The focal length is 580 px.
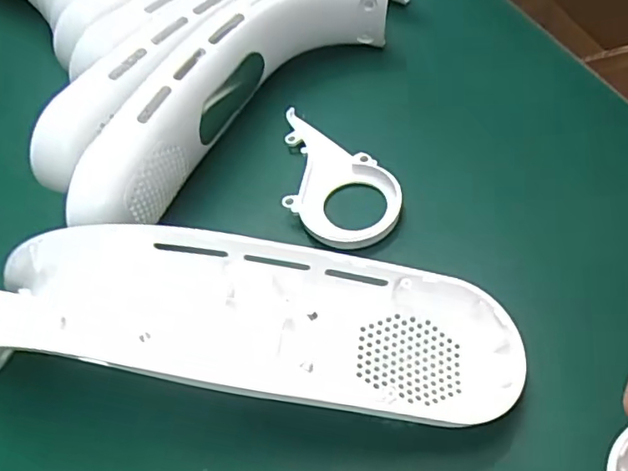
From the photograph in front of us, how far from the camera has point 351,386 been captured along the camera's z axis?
0.628ft

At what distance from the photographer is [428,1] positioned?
1.157 ft

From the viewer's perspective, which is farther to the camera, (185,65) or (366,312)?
(185,65)

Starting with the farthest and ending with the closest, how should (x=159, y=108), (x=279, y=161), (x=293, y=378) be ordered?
(x=279, y=161) → (x=159, y=108) → (x=293, y=378)

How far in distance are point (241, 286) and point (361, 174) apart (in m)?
0.089

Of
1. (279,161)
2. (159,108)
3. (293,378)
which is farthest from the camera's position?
(279,161)

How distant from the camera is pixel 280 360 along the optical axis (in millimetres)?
193

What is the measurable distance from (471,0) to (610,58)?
7.34 inches

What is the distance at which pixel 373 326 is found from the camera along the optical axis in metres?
0.206

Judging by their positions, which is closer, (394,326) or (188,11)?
(394,326)

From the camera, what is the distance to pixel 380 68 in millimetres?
322

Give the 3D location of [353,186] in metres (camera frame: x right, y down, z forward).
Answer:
(0.018, -0.023, 0.265)

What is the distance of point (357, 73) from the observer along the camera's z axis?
12.56 inches

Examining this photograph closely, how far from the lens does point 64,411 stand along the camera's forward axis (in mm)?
208

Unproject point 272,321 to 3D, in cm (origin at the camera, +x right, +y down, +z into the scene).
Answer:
(-1.4, 3.0, 20.1)

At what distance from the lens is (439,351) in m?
0.206

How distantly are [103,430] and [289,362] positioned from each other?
2.70 inches

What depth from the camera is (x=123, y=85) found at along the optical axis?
0.851 feet

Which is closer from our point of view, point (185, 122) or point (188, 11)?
point (185, 122)

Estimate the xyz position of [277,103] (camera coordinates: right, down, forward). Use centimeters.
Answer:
(-1.9, -6.9, 30.3)

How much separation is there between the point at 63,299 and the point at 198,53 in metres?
0.126

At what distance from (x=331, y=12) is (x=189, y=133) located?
10.9cm

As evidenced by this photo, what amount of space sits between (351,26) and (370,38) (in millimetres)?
15
